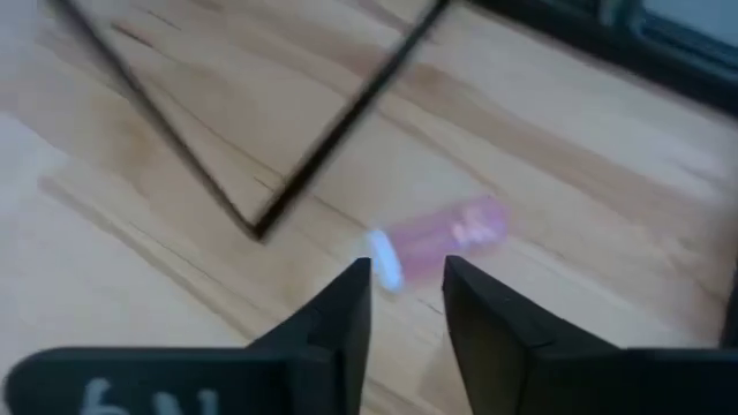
The z-distance from the camera to the pink bottle at (444, 235) is 18.4 centimeters.
